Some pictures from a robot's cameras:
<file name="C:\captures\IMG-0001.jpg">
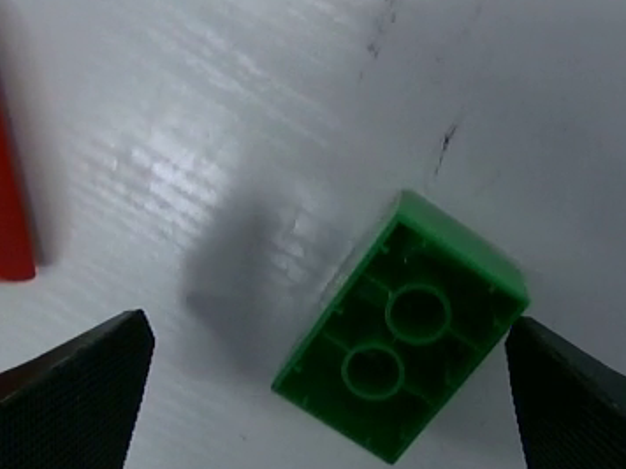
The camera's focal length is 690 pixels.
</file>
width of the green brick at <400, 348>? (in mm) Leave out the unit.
32
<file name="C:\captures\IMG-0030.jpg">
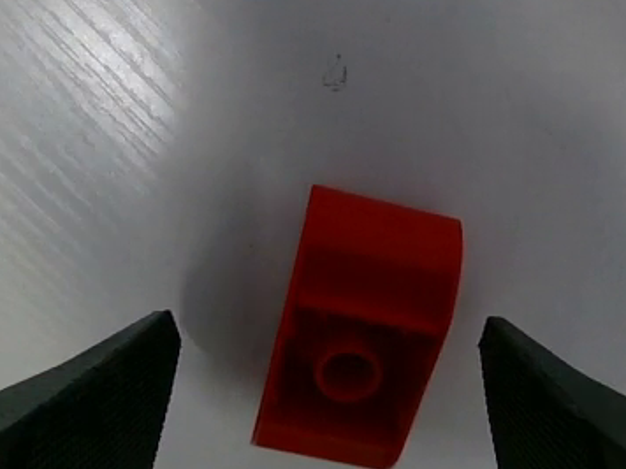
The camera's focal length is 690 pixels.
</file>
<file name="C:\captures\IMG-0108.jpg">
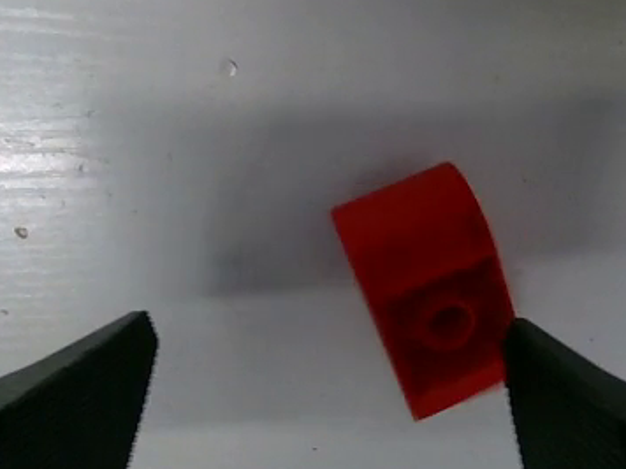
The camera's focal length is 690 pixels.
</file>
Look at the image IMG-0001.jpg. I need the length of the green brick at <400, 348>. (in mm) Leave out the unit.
50
